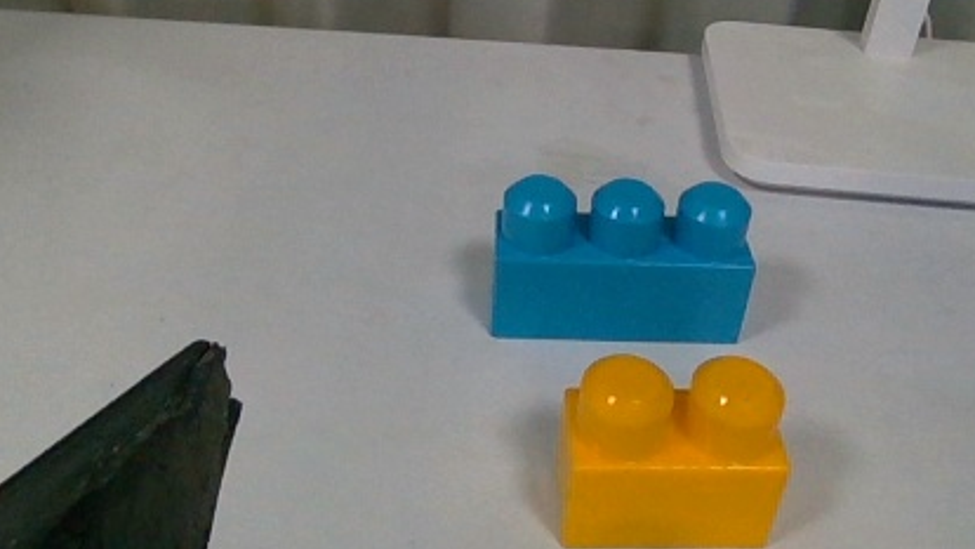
Forward gap along the approach axis between gripper tips and the three-stud blue brick at (620,272)? Reply in plain English.

Close to 20.6 cm.

Where's the three-stud blue brick at (620,272) relative to the claw, left or right? Reply in plain English.

Right, no doubt.

